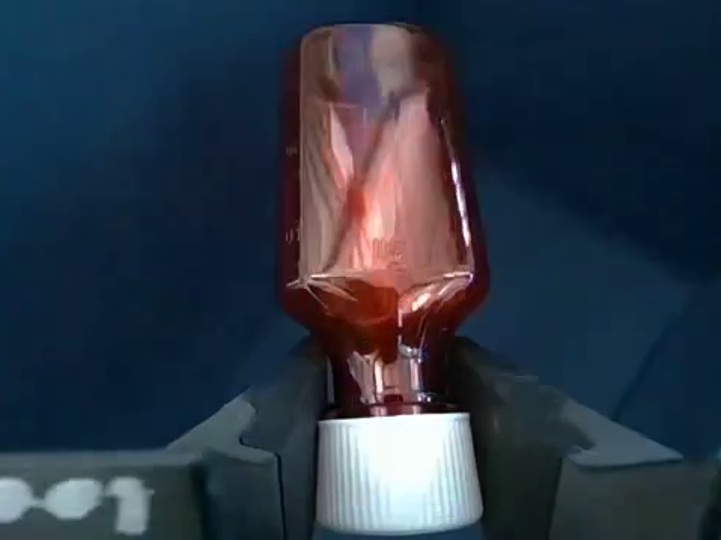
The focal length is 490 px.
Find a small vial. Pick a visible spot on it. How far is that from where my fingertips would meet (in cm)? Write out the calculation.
Where the fingertips would meet: pixel (395, 360), depth ≈ 11.0 cm
Small vial: pixel (384, 283), depth ≈ 8.7 cm
Forward = object depth − fingertip depth = 8.7 − 11.0 = -2.3 cm
Right of the fingertips ≈ -0.4 cm
Down from the fingertips ≈ -1.8 cm
Distance = √(forward² + right² + down²) = √((-2.3)² + (-0.4)² + (-1.8)²) = 2.9 cm
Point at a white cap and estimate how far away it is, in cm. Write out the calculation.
Pixel: (398, 483)
Edge pixels: (319, 480), (476, 470)
Apparent span = √((476 − 319)² + (480 − 470)²) = 157 px
Physical span ≈ 2.7 cm
Distance from the camera = focal length × physical span / apparent span = 490 × 2.7 / 157 = 8.4 cm
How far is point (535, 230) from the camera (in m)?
0.28
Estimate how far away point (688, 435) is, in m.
0.22
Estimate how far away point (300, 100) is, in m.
0.10
